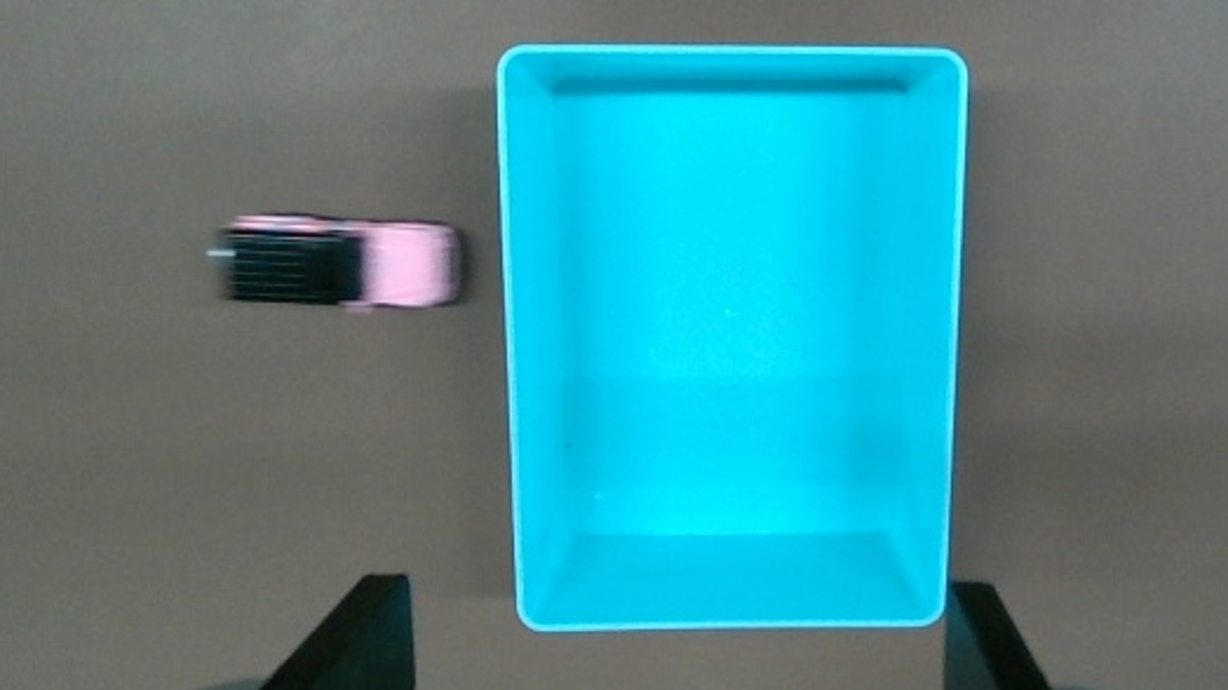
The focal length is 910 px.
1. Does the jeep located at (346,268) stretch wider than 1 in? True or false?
True.
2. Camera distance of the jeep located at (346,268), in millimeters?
Somewhere near 523 mm.
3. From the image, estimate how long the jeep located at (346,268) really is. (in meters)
About 0.145 m, I think.
